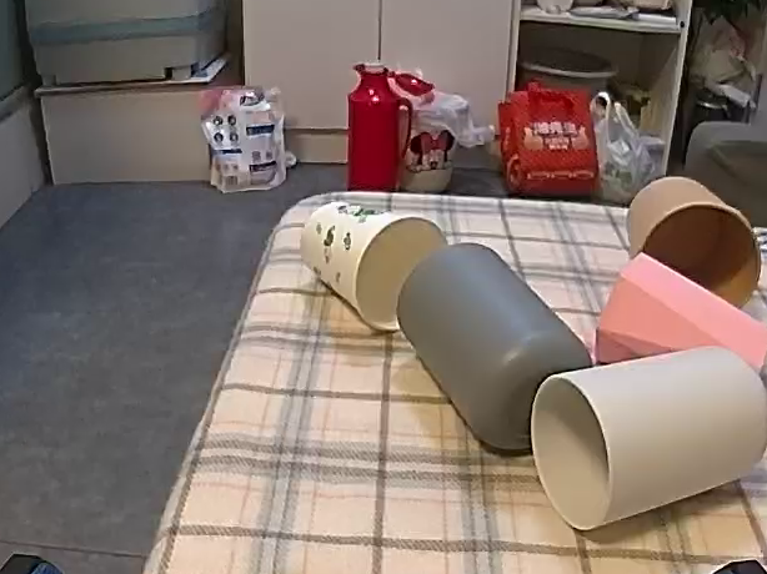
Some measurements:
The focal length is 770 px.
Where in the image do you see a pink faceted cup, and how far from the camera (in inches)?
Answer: (678,317), 16 in
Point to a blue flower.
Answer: No blue flower visible
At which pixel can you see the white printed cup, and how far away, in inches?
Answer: (367,255), 17 in
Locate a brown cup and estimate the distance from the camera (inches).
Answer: (697,236), 20 in
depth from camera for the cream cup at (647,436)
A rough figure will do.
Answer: About 12 in
